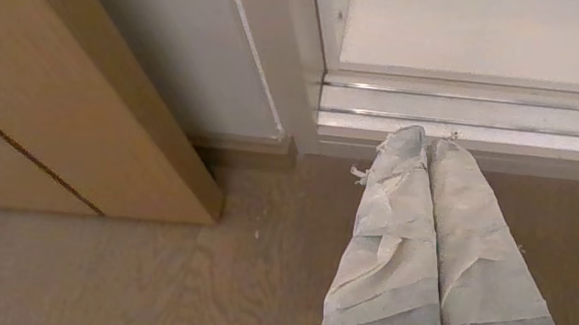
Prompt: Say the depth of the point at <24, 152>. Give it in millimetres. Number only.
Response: 640

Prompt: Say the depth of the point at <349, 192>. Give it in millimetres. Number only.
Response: 789

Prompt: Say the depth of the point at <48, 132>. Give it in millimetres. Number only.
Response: 580

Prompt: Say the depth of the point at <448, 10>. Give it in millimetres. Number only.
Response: 817

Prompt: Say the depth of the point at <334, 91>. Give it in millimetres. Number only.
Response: 790

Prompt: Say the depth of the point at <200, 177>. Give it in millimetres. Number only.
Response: 703

